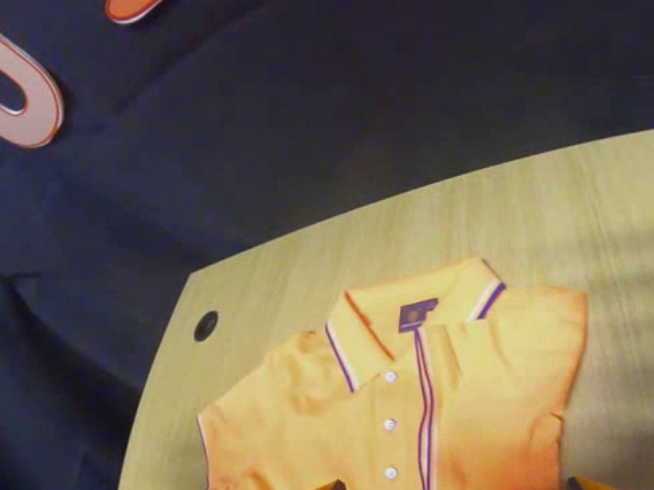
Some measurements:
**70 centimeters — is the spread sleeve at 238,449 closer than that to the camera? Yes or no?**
Yes.

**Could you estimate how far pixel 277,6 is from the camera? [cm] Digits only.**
31

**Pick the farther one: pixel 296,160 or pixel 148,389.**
pixel 148,389

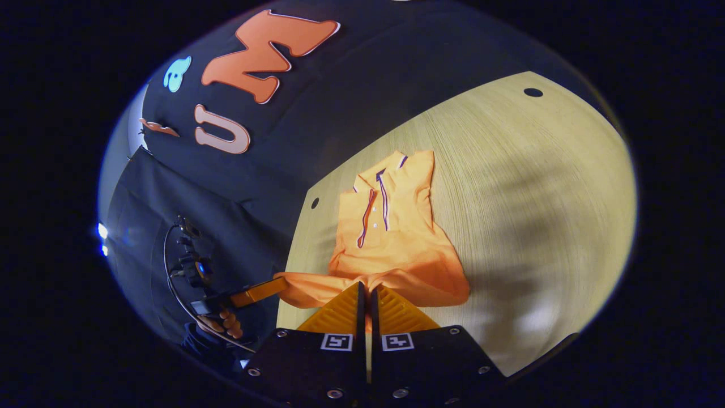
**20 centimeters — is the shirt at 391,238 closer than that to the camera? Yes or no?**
No.

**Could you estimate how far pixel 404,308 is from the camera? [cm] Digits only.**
10

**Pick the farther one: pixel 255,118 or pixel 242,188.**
pixel 242,188

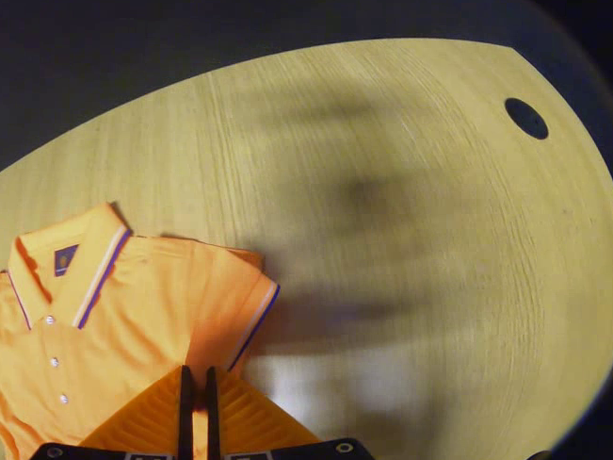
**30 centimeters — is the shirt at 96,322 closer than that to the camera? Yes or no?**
Yes.

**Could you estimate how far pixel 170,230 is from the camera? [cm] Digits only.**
22

